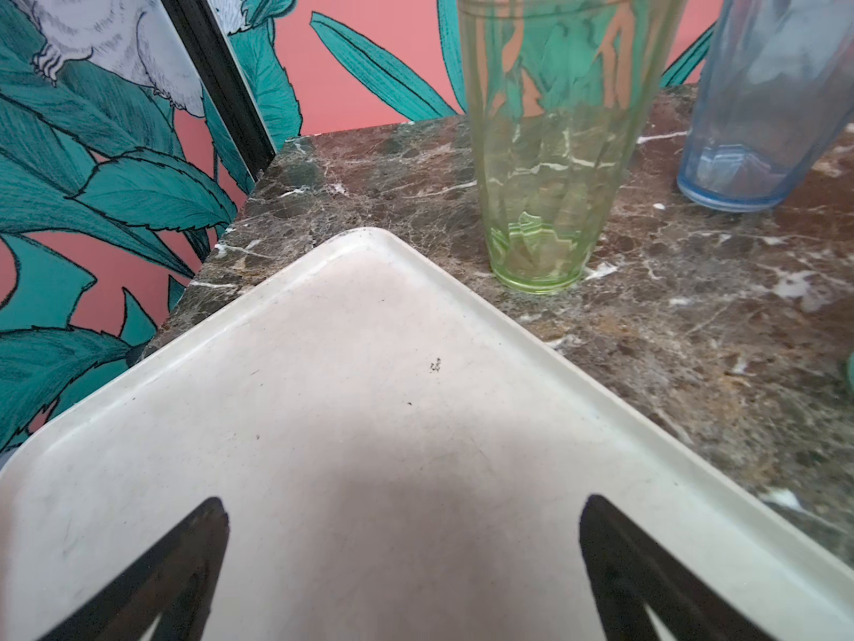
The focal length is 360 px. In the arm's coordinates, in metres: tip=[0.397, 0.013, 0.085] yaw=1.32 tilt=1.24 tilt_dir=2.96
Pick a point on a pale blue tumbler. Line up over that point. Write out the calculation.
Pale blue tumbler: at (800, 59)
Spot straight below the gripper: (433, 574)
Error right in the picture ≈ 0.196 m
Error up in the picture ≈ 0.165 m
Picture right, in the arm's axes = (cos(yaw), sin(yaw)) = (cos(1.32), sin(1.32)) = (0.248, 0.969)
Picture up, in the arm's axes = (-sin(yaw), cos(yaw)) = (-0.969, 0.248)
Move = error right * picture right + error up * picture up = 0.196 * (0.248, 0.969) + 0.165 * (-0.969, 0.248) = (-0.111, 0.231) m
New position = tip + move = (0.397, 0.013) + (-0.111, 0.231) = (0.286, 0.244) m
Distance to move = sqrt((-0.111)^2 + 0.231^2) = 0.256 m
Already lined up (within 0.02 m)? 0.256 >= 0.02, so no
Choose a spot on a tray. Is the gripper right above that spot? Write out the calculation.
Tray: at (402, 446)
Spot straight below the gripper: (433, 574)
Error right in the picture ≈ -0.012 m
Error up in the picture ≈ 0.051 m
Picture right, in the arm's axes = (cos(yaw), sin(yaw)) = (cos(1.32), sin(1.32)) = (0.248, 0.969)
Picture up, in the arm's axes = (-sin(yaw), cos(yaw)) = (-0.969, 0.248)
Move = error right * picture right + error up * picture up = -0.012 * (0.248, 0.969) + 0.051 * (-0.969, 0.248) = (-0.052, 0.001) m
New position = tip + move = (0.397, 0.013) + (-0.052, 0.001) = (0.345, 0.014) m
Distance to move = sqrt((-0.052)^2 + 0.001^2) = 0.052 m
Lined up (within 0.02 m)? 0.052 >= 0.02, so no
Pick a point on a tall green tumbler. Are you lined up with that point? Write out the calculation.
Tall green tumbler: at (562, 61)
Spot straight below the gripper: (433, 574)
Error right in the picture ≈ 0.070 m
Error up in the picture ≈ 0.117 m
Picture right, in the arm's axes = (cos(yaw), sin(yaw)) = (cos(1.32), sin(1.32)) = (0.248, 0.969)
Picture up, in the arm's axes = (-sin(yaw), cos(yaw)) = (-0.969, 0.248)
Move = error right * picture right + error up * picture up = 0.070 * (0.248, 0.969) + 0.117 * (-0.969, 0.248) = (-0.096, 0.097) m
New position = tip + move = (0.397, 0.013) + (-0.096, 0.097) = (0.301, 0.110) m
Distance to move = sqrt((-0.096)^2 + 0.097^2) = 0.136 m
Lined up (within 0.02 m)? 0.136 >= 0.02, so no
